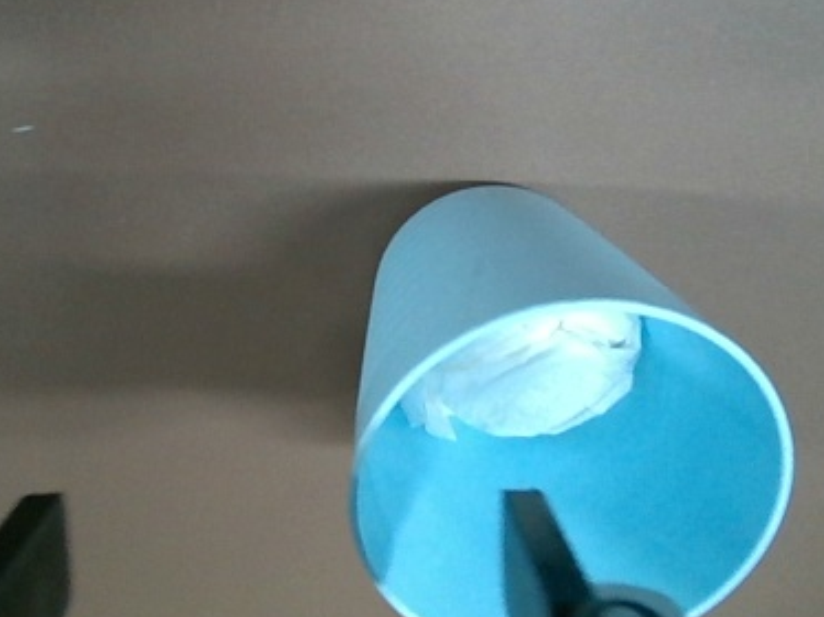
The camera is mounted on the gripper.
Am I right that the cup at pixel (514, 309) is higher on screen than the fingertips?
Yes
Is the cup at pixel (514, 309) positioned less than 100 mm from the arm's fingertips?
Yes
